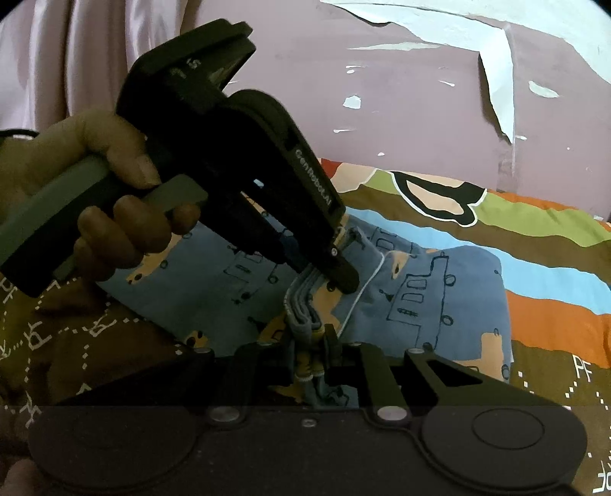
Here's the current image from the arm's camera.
From where this photo was taken, how far away is the pants at 412,290? Answer: The depth is 21 centimeters.
From where this photo was taken, how far away is point 318,273? Answer: The depth is 18 centimeters.
From where this photo was taken, how far away is point 344,287? Answer: The depth is 19 centimeters.
From where this photo was taken, how far away is point 398,254? Answer: The depth is 24 centimeters.
From where this photo was taken, how far away is point 401,263? Answer: The depth is 23 centimeters.
From where this photo was taken, how far away is point 333,90? Answer: The depth is 40 centimeters.
What's the z-distance of point 358,236 from the camera? Answer: I'd say 22 centimeters.
